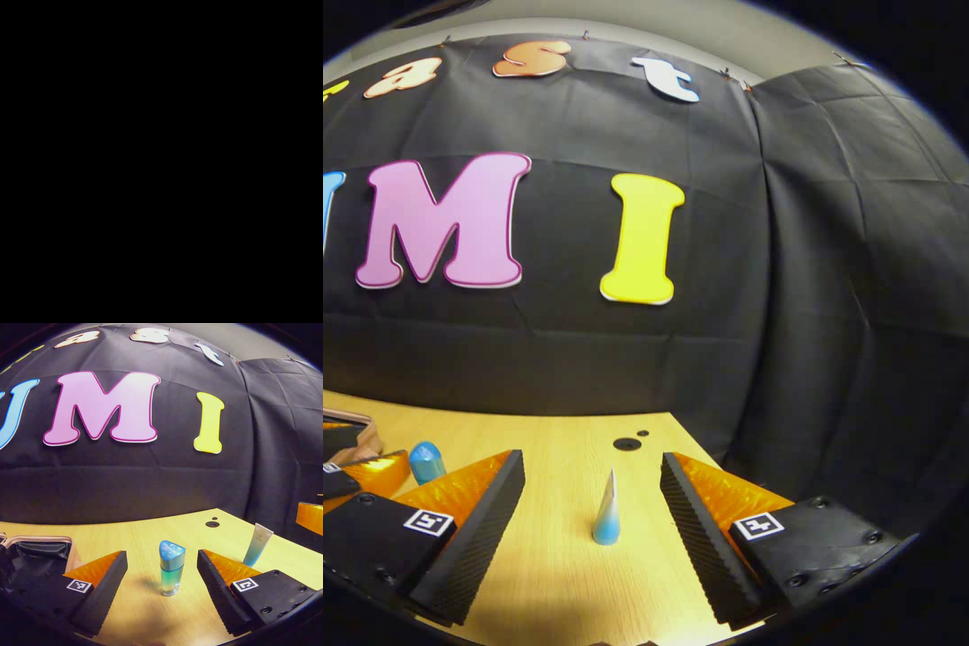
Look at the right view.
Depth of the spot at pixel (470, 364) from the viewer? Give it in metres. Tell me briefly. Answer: Looks like 0.502 m.
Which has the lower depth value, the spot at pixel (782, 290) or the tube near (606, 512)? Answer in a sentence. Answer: The tube near (606, 512) is the nearer one.
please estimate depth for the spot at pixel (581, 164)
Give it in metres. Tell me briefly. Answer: 0.491 m, roughly.
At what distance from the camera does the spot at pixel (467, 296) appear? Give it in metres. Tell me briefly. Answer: 0.460 m.
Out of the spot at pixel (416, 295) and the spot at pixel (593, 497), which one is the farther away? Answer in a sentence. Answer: It would be the spot at pixel (416, 295).
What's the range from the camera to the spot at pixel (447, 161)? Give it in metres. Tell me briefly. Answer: 0.377 m from the camera.
